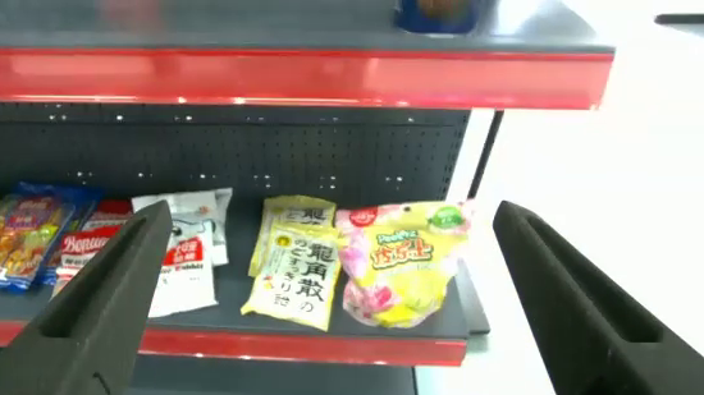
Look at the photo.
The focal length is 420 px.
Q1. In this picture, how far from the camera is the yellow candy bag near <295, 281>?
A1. 658 mm.

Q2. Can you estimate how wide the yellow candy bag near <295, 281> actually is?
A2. 120 mm.

